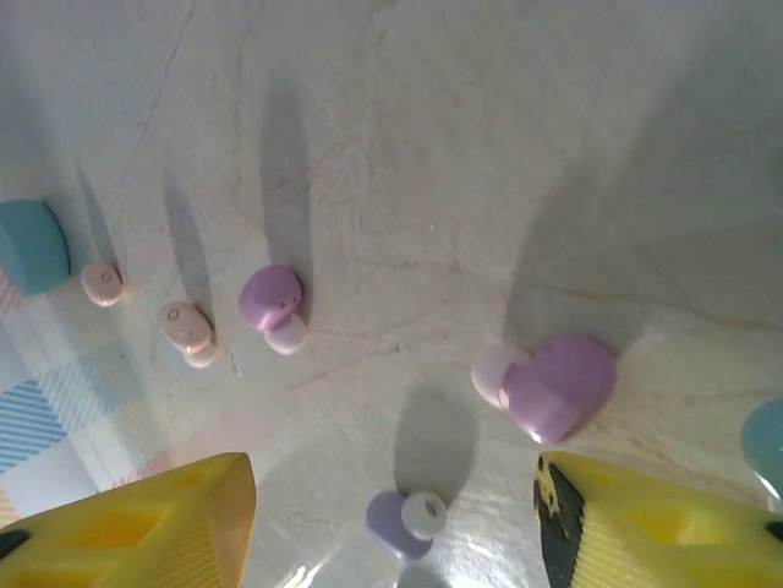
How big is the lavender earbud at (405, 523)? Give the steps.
True span ~ 1.7 cm
Edge pixels: (404, 559), (407, 495)
Span in the image = sqrt((407 - 404)**2 + (559 - 495)**2) = 64 px
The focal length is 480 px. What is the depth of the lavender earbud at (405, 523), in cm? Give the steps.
Depth = focal length * true span / span in the image = 480 * 1.7 / 64 = 12.8 cm
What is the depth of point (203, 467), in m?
0.08
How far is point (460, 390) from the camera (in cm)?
11.3
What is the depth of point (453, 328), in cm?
10.7
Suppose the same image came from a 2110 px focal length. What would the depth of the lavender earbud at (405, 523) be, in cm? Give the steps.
Depth = focal length * true span / span in the image = 2110 * 1.7 / 64 = 56.0 cm
